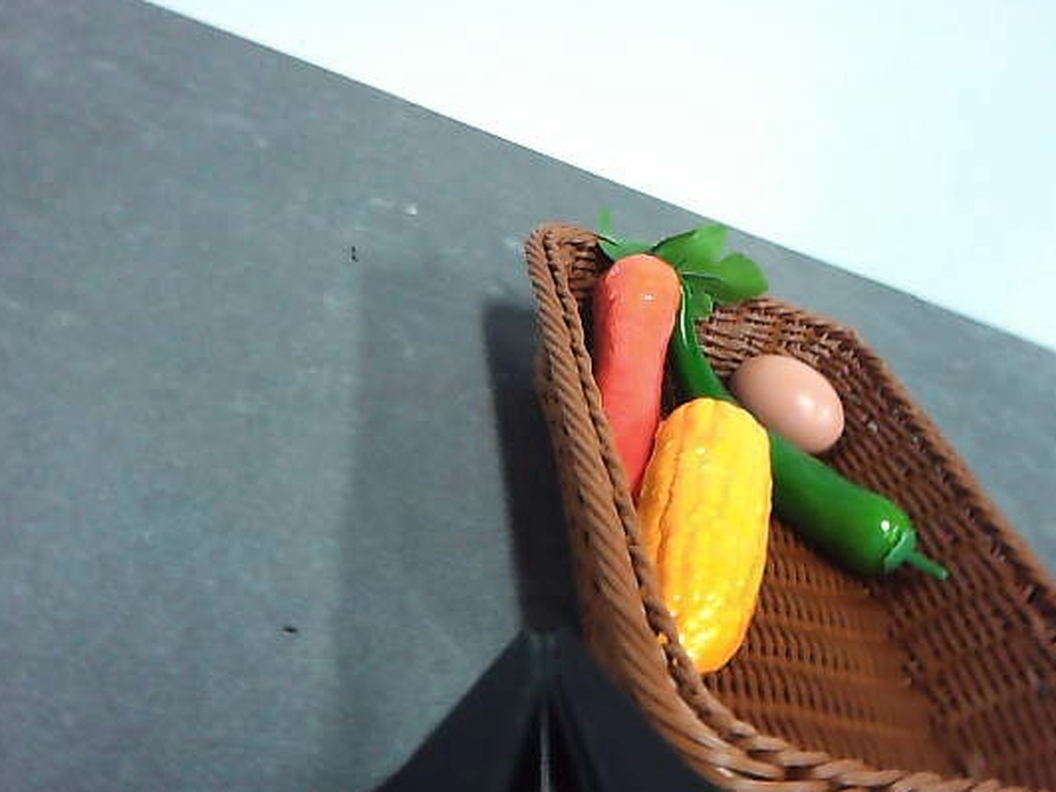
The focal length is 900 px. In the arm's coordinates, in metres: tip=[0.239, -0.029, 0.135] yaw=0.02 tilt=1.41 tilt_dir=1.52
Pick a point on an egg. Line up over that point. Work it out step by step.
Egg: at (789, 401)
Going straight down, the gripper lands: below the image
Error right in the image: about 0.153 m
Error up in the image: about 0.295 m
Image right, in the arm's axes = (cos(yaw), sin(yaw)) = (cos(0.02), sin(0.02)) = (1.000, 0.020)
Image up, in the arm's axes = (-sin(yaw), cos(yaw)) = (-0.020, 1.000)
Move = error right * image right + error up * image up = 0.153 * (1.000, 0.020) + 0.295 * (-0.020, 1.000) = (0.147, 0.298) m
New position = tip + move = (0.239, -0.029) + (0.147, 0.298) = (0.386, 0.269) m
Length of the move = sqrt(0.147^2 + 0.298^2) = 0.332 m
Lined up before moving (within 0.02 m)? 0.332 >= 0.02, so no
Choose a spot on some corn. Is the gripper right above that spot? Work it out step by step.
Corn: at (705, 527)
Going straight down, the gripper lands: below the image
Error right in the image: about 0.080 m
Error up in the image: about 0.147 m
Image right, in the arm's axes = (cos(yaw), sin(yaw)) = (cos(0.02), sin(0.02)) = (1.000, 0.020)
Image up, in the arm's axes = (-sin(yaw), cos(yaw)) = (-0.020, 1.000)
Move = error right * image right + error up * image up = 0.080 * (1.000, 0.020) + 0.147 * (-0.020, 1.000) = (0.077, 0.149) m
New position = tip + move = (0.239, -0.029) + (0.077, 0.149) = (0.316, 0.120) m
Length of the move = sqrt(0.077^2 + 0.149^2) = 0.168 m
Lined up (within 0.02 m)? 0.168 >= 0.02, so no
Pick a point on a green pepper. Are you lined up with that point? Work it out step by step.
Green pepper: at (818, 501)
Going straight down, the gripper lands: below the image
Error right in the image: about 0.155 m
Error up in the image: about 0.225 m
Image right, in the arm's axes = (cos(yaw), sin(yaw)) = (cos(0.02), sin(0.02)) = (1.000, 0.020)
Image up, in the arm's axes = (-sin(yaw), cos(yaw)) = (-0.020, 1.000)
Move = error right * image right + error up * image up = 0.155 * (1.000, 0.020) + 0.225 * (-0.020, 1.000) = (0.150, 0.228) m
New position = tip + move = (0.239, -0.029) + (0.150, 0.228) = (0.389, 0.199) m
Length of the move = sqrt(0.150^2 + 0.228^2) = 0.273 m
Lined up (within 0.02 m)? 0.273 >= 0.02, so no
